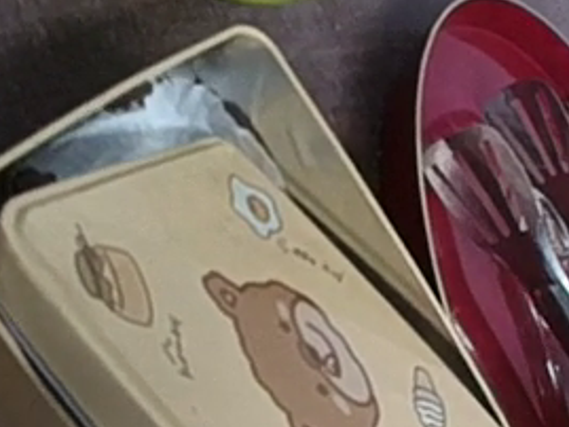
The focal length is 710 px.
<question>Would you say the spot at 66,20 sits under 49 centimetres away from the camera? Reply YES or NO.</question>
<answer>YES</answer>
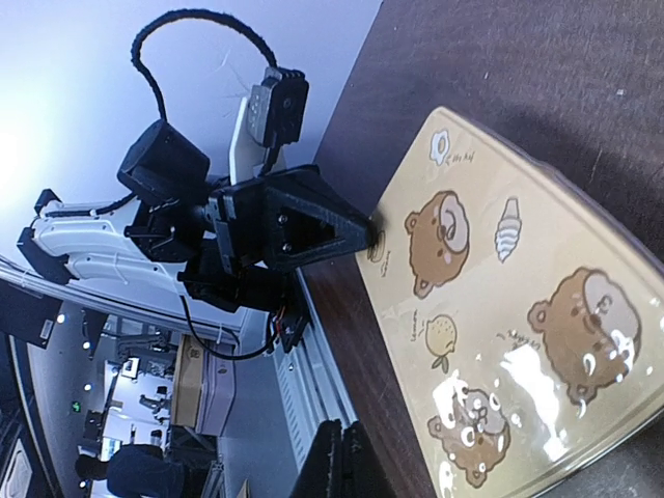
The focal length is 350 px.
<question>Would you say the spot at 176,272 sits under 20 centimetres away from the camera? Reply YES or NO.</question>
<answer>NO</answer>
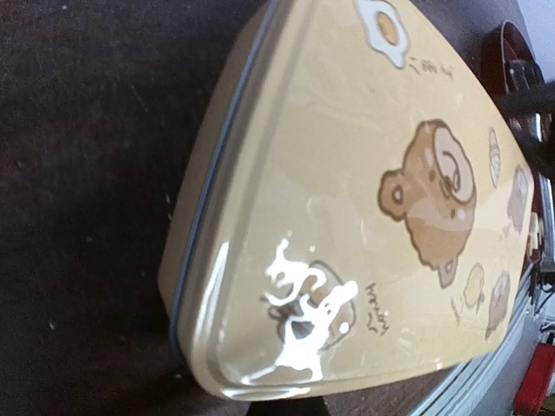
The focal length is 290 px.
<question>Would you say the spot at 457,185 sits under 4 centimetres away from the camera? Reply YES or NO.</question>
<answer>NO</answer>
